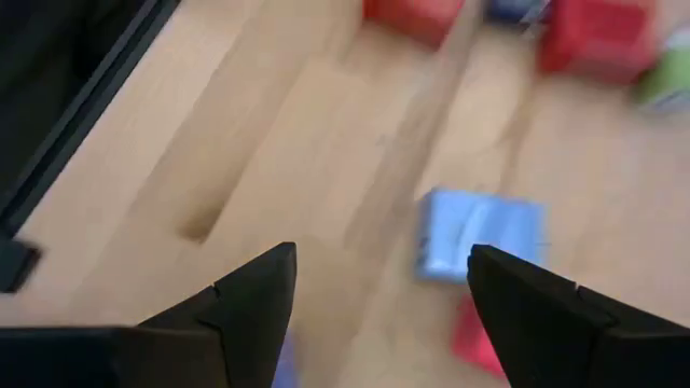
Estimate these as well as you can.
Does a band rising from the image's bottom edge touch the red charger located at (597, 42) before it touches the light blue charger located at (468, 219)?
no

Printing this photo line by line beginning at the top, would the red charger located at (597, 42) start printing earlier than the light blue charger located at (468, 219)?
yes

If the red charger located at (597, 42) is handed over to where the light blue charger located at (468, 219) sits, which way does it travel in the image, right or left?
left

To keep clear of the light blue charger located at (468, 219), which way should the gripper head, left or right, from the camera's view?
left

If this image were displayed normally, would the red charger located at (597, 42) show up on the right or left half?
right

